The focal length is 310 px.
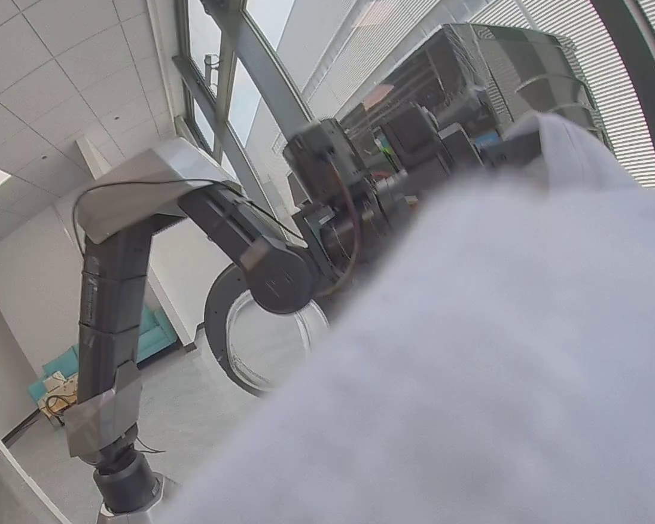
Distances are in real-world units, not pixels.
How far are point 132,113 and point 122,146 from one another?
26.94 inches

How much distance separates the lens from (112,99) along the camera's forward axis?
2.768 meters

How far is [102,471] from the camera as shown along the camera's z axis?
0.914 feet

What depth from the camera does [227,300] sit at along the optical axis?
823 millimetres

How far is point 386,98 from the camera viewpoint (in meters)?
0.437

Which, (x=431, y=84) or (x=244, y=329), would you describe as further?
(x=244, y=329)

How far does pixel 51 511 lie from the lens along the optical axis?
1.782 feet

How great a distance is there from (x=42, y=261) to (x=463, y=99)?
5278 mm

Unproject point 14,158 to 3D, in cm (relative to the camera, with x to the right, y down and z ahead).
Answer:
(-318.7, -136.9, 227.8)

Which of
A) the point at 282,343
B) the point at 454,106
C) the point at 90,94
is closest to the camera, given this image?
the point at 454,106

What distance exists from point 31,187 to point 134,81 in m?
1.962

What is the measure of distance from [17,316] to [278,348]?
5015 mm

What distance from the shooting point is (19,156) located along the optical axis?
7.631 feet

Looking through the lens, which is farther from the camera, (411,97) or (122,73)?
(122,73)

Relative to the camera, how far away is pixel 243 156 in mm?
3077

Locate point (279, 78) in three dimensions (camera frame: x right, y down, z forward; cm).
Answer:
(-22.1, -103.6, 167.1)

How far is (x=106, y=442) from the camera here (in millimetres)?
271

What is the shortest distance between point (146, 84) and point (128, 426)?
3.822m

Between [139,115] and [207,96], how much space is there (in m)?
1.176

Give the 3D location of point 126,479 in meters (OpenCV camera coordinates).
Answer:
(-0.256, 0.282, 0.284)

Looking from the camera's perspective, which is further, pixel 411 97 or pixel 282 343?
pixel 282 343

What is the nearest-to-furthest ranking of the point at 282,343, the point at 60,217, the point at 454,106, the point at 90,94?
the point at 454,106 → the point at 282,343 → the point at 90,94 → the point at 60,217

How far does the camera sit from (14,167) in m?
2.366
